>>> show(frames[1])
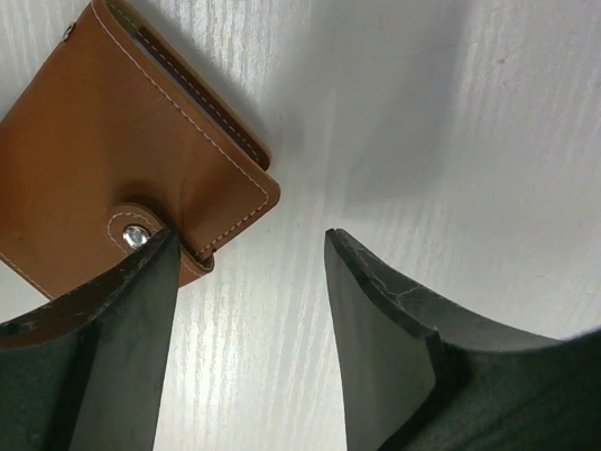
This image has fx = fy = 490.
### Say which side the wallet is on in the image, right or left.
Left.

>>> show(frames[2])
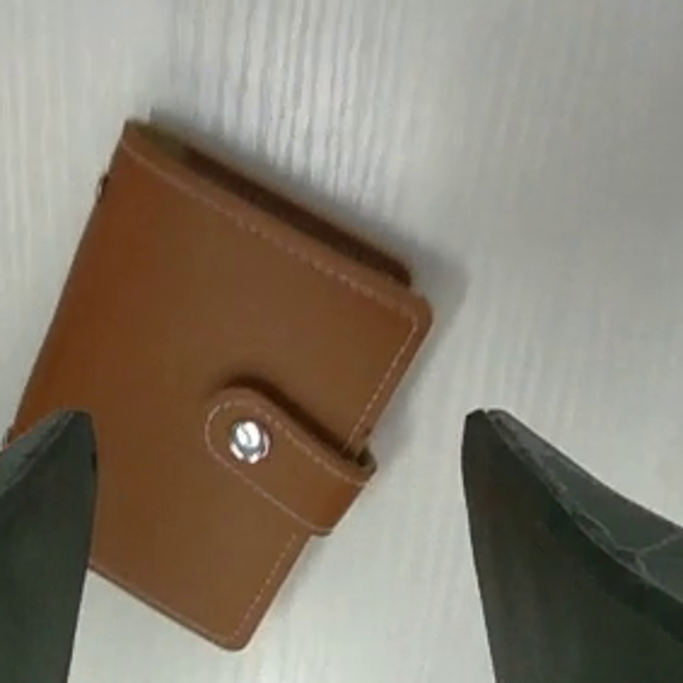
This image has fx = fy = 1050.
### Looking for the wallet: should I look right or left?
Left.

